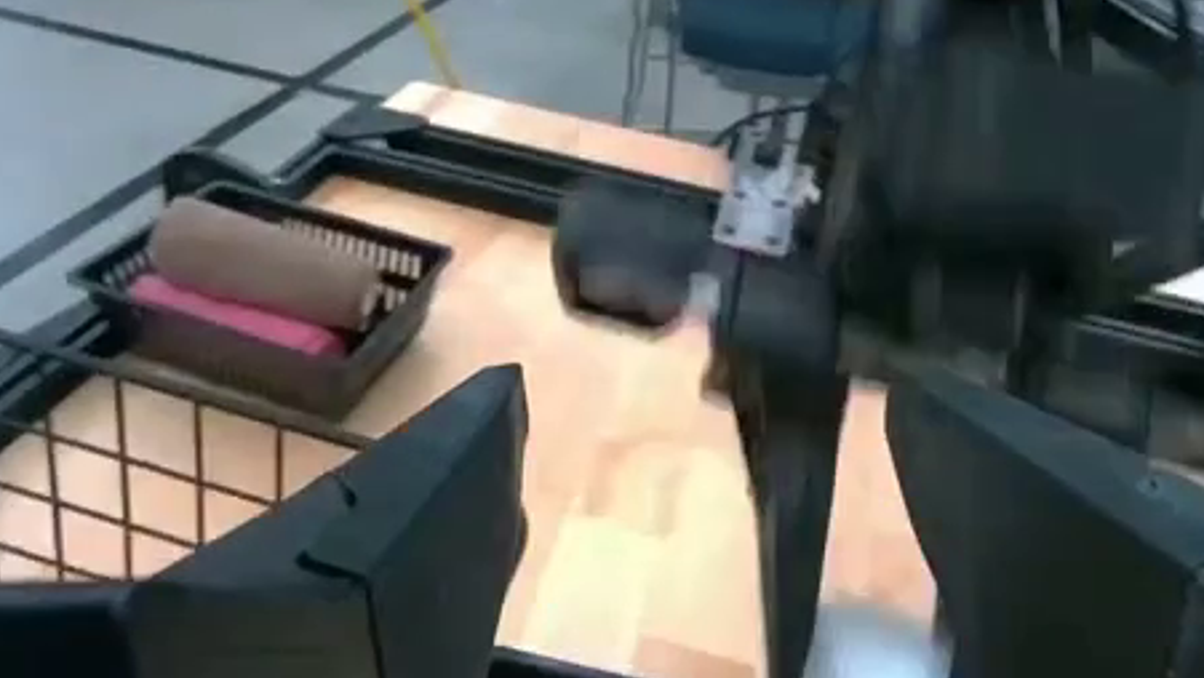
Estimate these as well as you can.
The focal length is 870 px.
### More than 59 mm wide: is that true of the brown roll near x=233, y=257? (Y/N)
N

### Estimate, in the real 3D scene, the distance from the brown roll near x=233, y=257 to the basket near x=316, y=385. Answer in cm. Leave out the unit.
7.4

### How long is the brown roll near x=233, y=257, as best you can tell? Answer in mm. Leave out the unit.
111

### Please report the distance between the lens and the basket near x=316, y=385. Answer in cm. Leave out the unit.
41.5

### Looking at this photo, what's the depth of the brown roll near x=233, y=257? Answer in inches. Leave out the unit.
16.4

